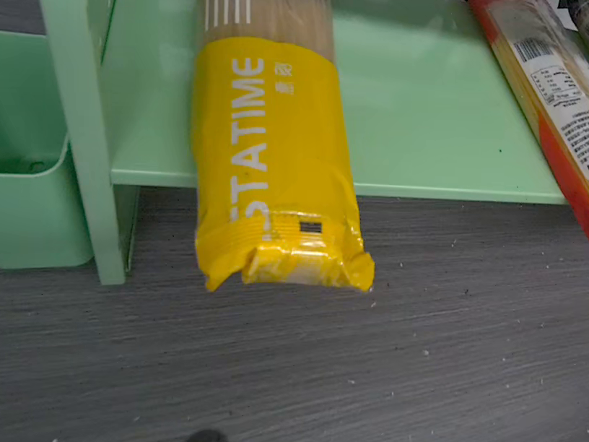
[request] Find the distance between the point at (568, 318) and the camera.
[reply] Approximately 400 mm
[request] Quick check: how far is the point at (223, 51) from the shelf at pixel (418, 91)?
[reply] Approximately 131 mm
[request] What's the depth to the shelf at pixel (418, 91)?
[reply] Approximately 327 mm
[request] Distance, the point at (568, 318) to the point at (509, 113)?
[reply] Approximately 195 mm
